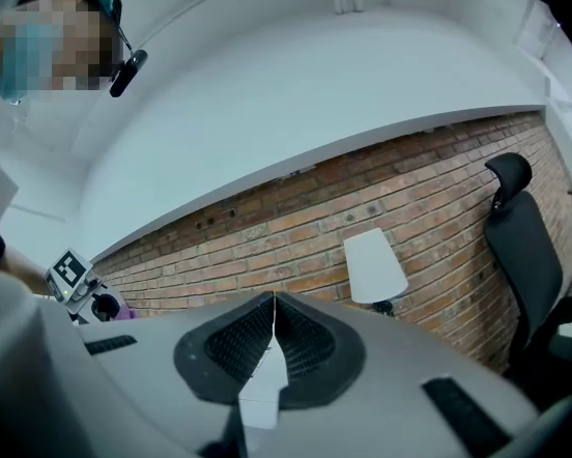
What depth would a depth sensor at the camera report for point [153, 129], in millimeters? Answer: 733 mm
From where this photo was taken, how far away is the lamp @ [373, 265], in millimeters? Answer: 375 mm
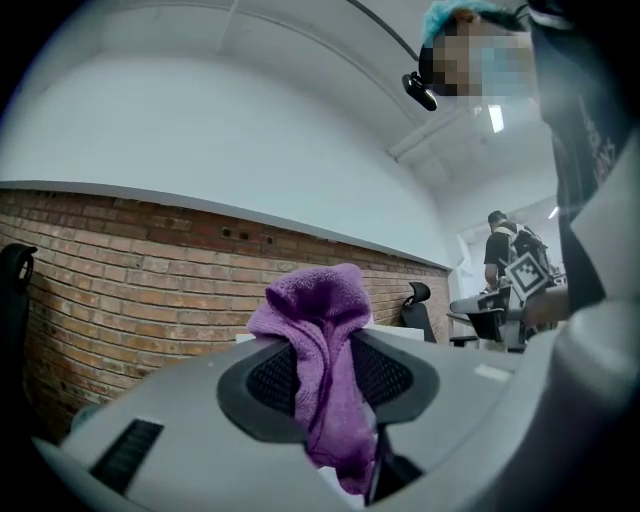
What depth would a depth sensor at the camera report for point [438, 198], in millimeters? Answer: 2442 mm
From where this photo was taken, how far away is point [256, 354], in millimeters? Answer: 65 mm
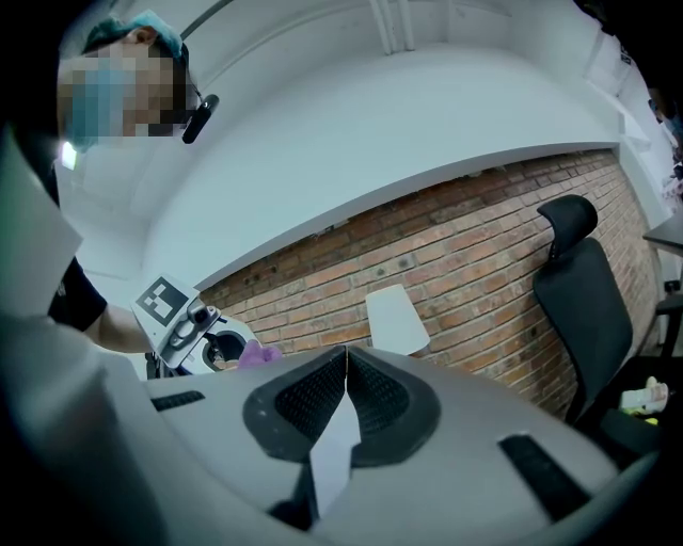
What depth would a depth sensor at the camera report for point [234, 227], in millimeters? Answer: 657 mm
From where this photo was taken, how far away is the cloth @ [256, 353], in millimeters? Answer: 156 mm
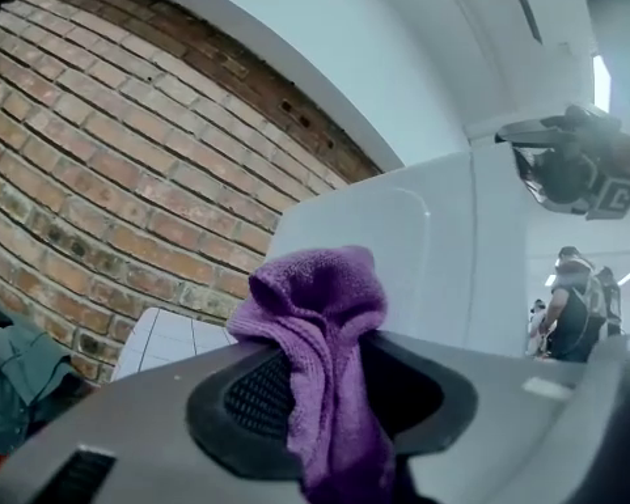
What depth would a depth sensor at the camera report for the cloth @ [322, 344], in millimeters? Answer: 98 mm
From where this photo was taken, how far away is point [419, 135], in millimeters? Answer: 767 mm
